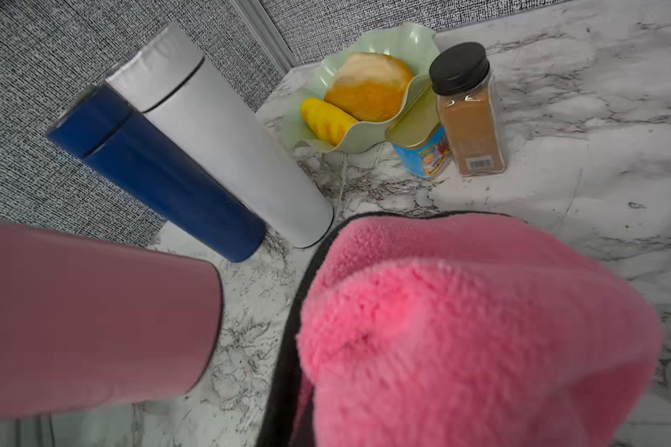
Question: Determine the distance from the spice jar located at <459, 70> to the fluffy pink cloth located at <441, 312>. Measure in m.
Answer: About 0.202 m

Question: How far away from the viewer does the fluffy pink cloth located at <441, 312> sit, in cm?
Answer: About 5.8 cm

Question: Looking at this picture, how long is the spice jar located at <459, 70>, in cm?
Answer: About 10.9 cm

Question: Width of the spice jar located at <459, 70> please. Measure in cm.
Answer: About 4.0 cm

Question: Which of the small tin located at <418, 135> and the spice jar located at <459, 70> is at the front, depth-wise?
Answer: The spice jar

